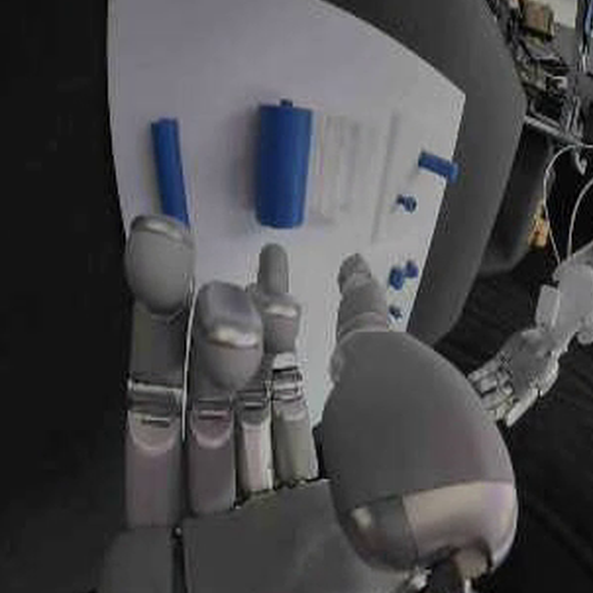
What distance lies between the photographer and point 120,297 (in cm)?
14.7

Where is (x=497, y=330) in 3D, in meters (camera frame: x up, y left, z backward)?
(-0.161, -1.393, -1.492)

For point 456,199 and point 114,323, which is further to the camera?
point 456,199

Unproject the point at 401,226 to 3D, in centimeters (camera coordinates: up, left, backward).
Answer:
(6.8, -12.3, -29.5)

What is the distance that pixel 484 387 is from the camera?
0.296m

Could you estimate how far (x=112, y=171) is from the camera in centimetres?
12.0

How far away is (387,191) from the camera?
0.250m

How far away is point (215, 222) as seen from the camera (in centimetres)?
16.7

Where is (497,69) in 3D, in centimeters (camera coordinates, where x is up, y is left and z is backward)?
(32.0, -32.7, -30.8)

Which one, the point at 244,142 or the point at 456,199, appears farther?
the point at 456,199

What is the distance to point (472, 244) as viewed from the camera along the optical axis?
1.747ft

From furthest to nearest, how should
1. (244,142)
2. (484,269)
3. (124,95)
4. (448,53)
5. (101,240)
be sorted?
(484,269)
(448,53)
(244,142)
(101,240)
(124,95)

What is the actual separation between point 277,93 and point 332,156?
62mm

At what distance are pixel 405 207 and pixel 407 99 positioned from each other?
0.291 feet

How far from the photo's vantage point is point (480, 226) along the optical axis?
20.73 inches

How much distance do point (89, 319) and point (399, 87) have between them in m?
0.287

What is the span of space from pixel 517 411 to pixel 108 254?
1.399ft

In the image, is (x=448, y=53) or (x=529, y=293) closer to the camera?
(x=448, y=53)

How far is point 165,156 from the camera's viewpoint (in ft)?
0.388

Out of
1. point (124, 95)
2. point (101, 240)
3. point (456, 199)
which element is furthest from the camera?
point (456, 199)

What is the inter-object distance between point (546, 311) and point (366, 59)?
13.68 inches

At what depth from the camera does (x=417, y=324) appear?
0.496 meters

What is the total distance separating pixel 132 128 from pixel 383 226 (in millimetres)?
237
